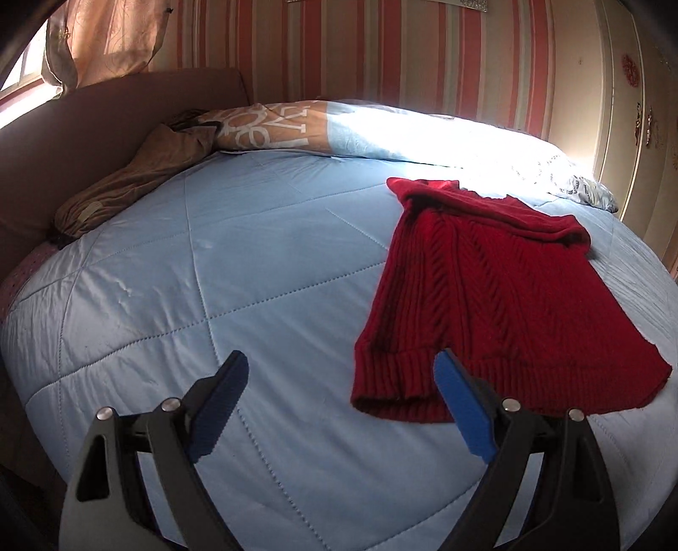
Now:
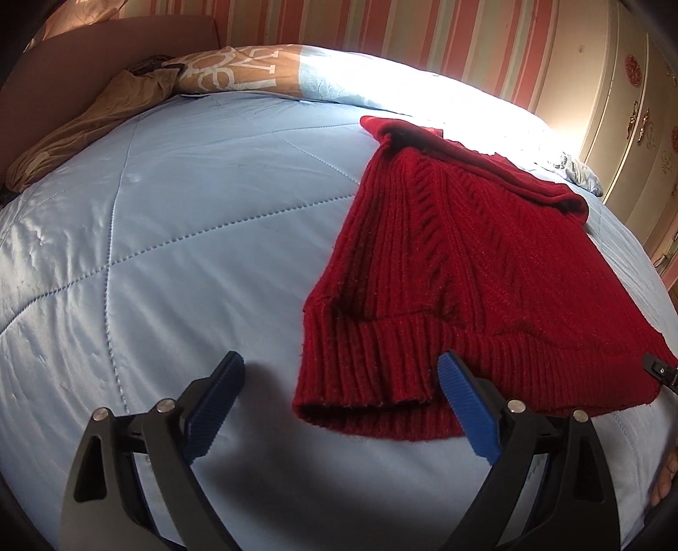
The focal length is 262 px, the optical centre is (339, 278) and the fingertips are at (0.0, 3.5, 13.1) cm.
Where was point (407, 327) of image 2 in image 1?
[416, 357]
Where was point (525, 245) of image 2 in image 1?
[520, 287]
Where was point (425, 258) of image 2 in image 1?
[432, 310]
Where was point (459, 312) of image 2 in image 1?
[453, 346]
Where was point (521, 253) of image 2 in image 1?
[514, 295]
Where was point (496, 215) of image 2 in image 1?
[498, 263]
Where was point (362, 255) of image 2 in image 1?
[390, 312]
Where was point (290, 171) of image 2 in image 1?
[334, 242]
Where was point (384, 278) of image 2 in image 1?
[404, 326]
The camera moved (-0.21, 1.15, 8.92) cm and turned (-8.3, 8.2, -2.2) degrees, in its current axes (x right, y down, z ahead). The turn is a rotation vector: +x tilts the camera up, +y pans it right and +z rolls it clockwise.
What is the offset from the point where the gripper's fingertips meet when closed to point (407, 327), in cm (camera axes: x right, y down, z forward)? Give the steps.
Same point in image 1: (416, 357)
Lens distortion: too large to triangulate
Depth by eye ≈ 12.3 cm
Right of the camera = (x - centre x) * depth / focal length = (407 - 339) * 12.3 / 262 = 3.2 cm
Down from the camera = (y - centre y) * depth / focal length = (327 - 278) * 12.3 / 262 = 2.3 cm
From the fingertips = (right, down, depth) - fingertips = (3.2, 2.3, 12.3) - (0.0, 3.5, 13.1) = (3.2, -1.2, -0.8) cm
Between the fingers? maybe
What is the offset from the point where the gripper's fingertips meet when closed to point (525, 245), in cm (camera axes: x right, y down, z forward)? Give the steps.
Same point in image 1: (520, 287)
Lens distortion: large, but it mostly cancels out here
With the camera's turn undone = (520, 287) rotated by (8.3, -8.2, 2.2) degrees = (470, 255)
Parallax in x = 470 - 525 = -55 px
Pixels from centre = 470 - 339 = 131 px
Depth = (focal length * move right - pixels from centre * move ahead) / parallax = (262 * (-0.21) - 131 * 8.92) / (-55) = (-55.02 - 1168.52) / (-55) = -1223.54 / (-55) = 22.2 cm
Right of the camera ≈ 19.5 cm
Down from the camera ≈ -3.5 cm
From the fingertips = (right, down, depth) - fingertips = (19.5, -3.5, 22.2) - (0.0, 3.5, 13.1) = (19.5, -7.0, 9.1) cm
Between the fingers? no
